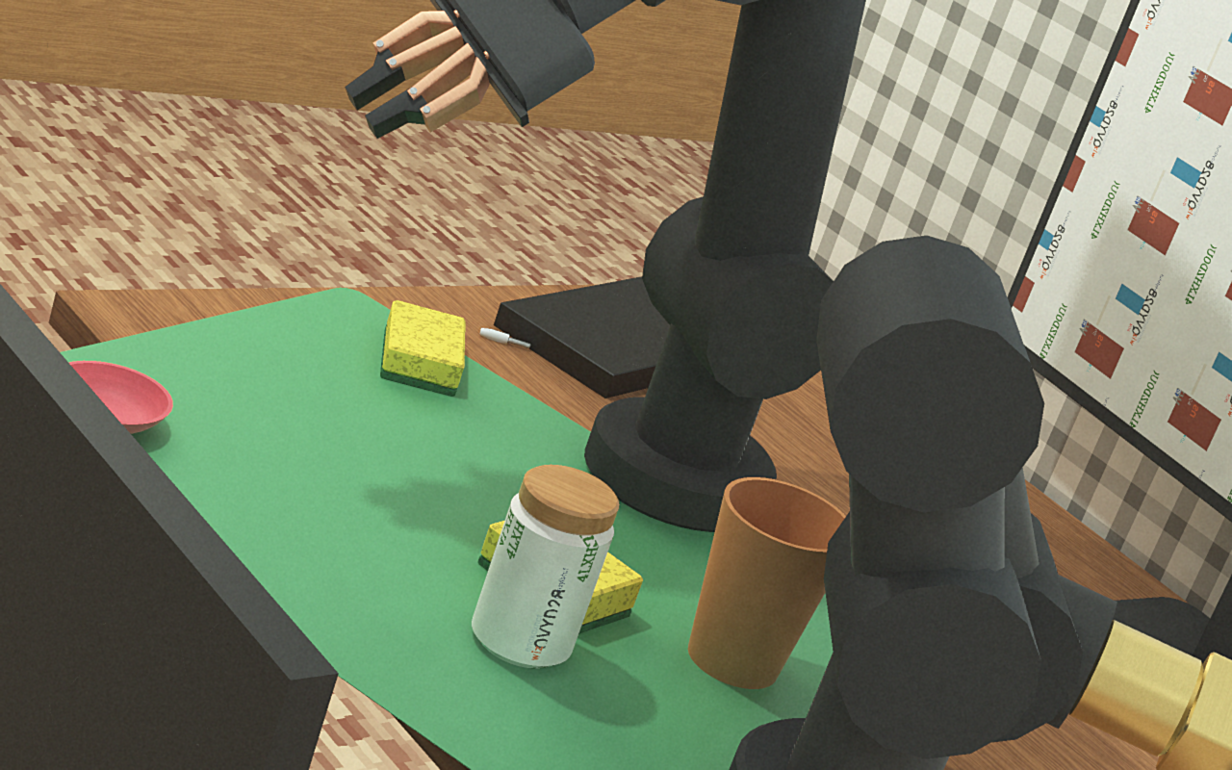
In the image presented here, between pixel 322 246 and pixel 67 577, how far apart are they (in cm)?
316.7

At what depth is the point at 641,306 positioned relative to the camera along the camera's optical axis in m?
1.903

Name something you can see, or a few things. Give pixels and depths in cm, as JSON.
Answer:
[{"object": "cup", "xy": [760, 579], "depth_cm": 141.0}, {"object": "jar", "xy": [546, 566], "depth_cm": 135.9}]

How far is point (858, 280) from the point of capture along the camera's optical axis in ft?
4.010

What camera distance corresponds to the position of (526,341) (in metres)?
1.811

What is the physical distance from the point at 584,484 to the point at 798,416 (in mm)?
502

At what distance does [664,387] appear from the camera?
1.622m

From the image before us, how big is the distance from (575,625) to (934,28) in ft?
2.515

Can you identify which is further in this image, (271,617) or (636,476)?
(636,476)

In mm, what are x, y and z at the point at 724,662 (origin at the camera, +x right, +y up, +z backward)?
(67, -171, -1444)

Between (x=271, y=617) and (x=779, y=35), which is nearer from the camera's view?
(x=271, y=617)

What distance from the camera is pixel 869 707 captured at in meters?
1.232

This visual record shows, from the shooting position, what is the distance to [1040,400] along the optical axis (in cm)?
115.7

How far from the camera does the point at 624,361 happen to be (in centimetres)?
179.3

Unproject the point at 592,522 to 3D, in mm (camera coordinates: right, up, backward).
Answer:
(-14, -79, -1353)

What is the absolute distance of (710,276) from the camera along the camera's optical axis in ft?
5.130

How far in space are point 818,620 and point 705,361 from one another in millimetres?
189

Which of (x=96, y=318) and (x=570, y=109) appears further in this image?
(x=570, y=109)
